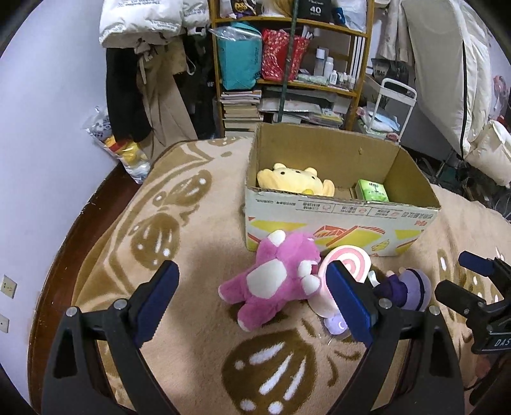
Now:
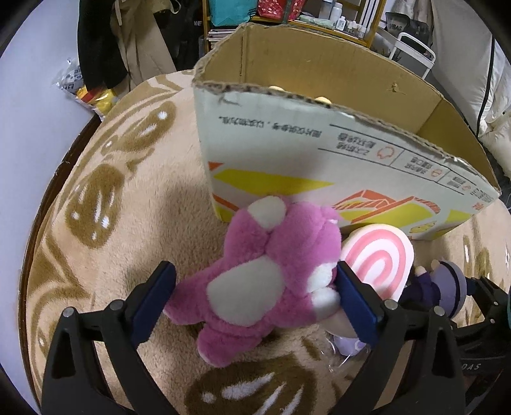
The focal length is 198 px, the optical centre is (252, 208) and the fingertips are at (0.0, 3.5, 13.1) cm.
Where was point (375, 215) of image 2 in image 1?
[339, 240]
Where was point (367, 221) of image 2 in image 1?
[335, 244]
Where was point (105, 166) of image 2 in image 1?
[163, 215]
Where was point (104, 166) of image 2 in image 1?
[163, 214]
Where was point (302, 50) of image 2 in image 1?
[295, 137]
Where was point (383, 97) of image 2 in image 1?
[353, 159]
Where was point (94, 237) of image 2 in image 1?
[155, 262]
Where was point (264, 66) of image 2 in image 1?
[272, 149]
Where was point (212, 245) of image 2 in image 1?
[244, 263]
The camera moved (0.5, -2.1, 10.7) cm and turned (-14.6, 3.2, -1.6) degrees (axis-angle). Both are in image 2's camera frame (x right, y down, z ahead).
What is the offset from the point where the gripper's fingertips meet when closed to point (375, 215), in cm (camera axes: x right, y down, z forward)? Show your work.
In image 1: (339, 240)
Lens distortion: too large to triangulate
Estimated depth ≈ 11.2 cm
Right of the camera ≈ 8.1 cm
Down from the camera ≈ 0.5 cm
Offset = (right, down, depth) - fingertips = (8.1, 0.5, 11.2) - (0.0, 3.5, 13.1) = (8.1, -3.0, -1.9) cm
If I closed now, would that point be between the fingertips? no
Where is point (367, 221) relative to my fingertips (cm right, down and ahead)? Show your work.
In image 1: (335, 244)
Lens distortion: too large to triangulate
Estimated depth ≈ 12.1 cm
Right of the camera ≈ 8.0 cm
Down from the camera ≈ 0.9 cm
Offset = (right, down, depth) - fingertips = (8.0, 0.9, 12.1) - (0.0, 3.5, 13.1) = (8.0, -2.6, -1.0) cm
If I closed now, would that point be between the fingertips? no
